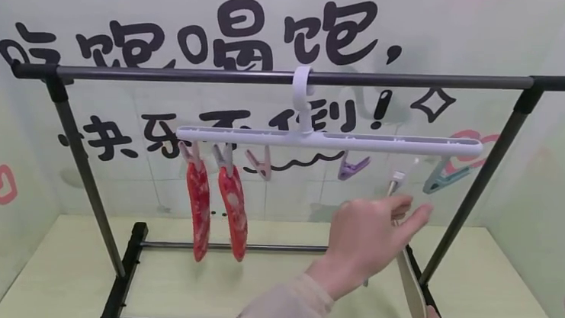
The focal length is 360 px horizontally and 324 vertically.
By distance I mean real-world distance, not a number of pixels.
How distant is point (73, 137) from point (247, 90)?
0.30 metres

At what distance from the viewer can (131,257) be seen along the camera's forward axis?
71.9cm

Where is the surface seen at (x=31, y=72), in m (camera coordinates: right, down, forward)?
(-0.275, -0.105, 0.374)

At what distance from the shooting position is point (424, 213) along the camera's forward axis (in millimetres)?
419

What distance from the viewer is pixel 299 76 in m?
0.41

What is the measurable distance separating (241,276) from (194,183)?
0.28 meters

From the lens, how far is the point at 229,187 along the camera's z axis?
0.54 metres

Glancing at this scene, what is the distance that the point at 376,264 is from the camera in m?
0.38

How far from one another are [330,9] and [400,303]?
1.886 ft

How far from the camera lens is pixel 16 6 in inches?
20.05

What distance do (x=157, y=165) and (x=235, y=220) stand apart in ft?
0.86

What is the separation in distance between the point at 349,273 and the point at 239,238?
10.23 inches

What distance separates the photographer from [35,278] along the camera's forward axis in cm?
66.9

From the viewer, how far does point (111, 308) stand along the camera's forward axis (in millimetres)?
616

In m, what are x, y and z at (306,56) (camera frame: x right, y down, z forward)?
(0.036, -0.177, 0.584)

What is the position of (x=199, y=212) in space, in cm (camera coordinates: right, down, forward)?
(-13.5, 9.7, 58.0)

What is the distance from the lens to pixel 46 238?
752 mm
